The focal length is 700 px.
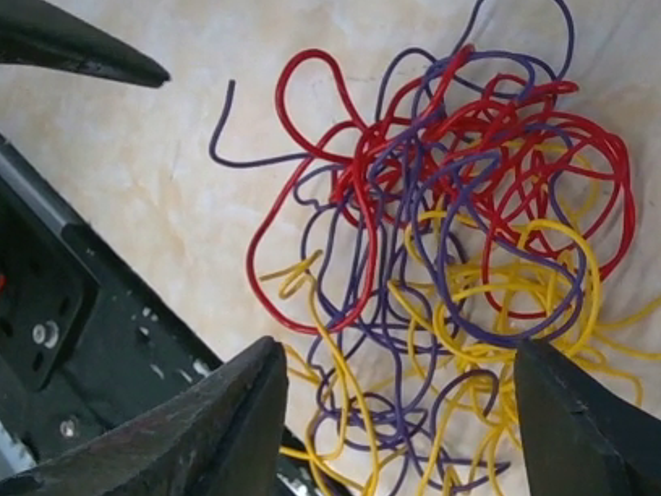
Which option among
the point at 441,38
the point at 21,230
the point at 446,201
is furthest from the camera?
the point at 21,230

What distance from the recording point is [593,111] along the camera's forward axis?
0.23 meters

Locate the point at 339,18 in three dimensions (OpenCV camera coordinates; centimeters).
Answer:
(0.5, -9.8, 30.2)

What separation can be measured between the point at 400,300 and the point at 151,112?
0.18 m

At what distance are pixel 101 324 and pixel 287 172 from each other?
0.14 m

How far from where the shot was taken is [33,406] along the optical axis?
0.40 meters

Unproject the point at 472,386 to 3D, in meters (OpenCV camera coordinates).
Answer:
(0.049, 0.047, 0.235)

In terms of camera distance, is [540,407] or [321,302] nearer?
[540,407]

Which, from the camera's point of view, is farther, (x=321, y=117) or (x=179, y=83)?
(x=179, y=83)

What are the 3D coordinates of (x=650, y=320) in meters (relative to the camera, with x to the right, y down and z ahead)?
(0.103, 0.023, 0.215)

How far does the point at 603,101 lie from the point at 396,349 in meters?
0.12

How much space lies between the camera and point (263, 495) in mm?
125

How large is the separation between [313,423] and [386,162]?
4.37 inches

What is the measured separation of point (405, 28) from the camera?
281 mm

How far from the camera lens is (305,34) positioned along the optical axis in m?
0.31

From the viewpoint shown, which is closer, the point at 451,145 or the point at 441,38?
the point at 451,145

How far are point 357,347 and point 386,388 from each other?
2.0 cm

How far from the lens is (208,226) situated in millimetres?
339

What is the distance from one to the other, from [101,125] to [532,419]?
1.068 feet

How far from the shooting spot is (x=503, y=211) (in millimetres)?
237

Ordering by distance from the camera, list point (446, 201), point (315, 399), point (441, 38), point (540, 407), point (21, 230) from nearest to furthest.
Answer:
point (540, 407) < point (446, 201) < point (441, 38) < point (315, 399) < point (21, 230)

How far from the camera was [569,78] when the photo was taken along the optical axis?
0.24m

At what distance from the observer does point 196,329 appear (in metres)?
0.34
